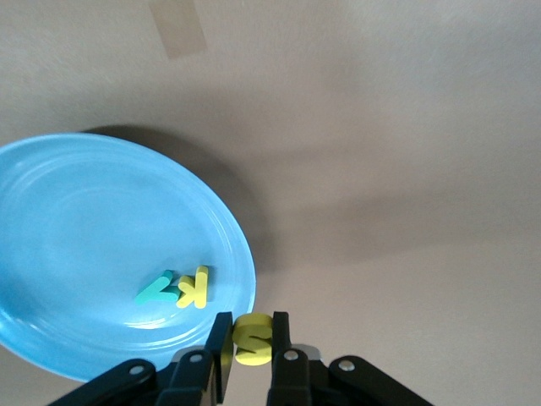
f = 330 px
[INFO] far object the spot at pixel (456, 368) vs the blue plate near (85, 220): spot at pixel (456, 368)
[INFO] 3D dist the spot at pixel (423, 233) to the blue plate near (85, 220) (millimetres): 235
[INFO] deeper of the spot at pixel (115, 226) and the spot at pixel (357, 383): spot at pixel (115, 226)
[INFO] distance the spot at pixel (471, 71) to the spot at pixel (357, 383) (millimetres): 186
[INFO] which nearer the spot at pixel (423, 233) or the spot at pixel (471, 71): spot at pixel (471, 71)
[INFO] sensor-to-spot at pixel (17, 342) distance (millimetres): 238
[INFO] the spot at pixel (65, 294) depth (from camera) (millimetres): 244
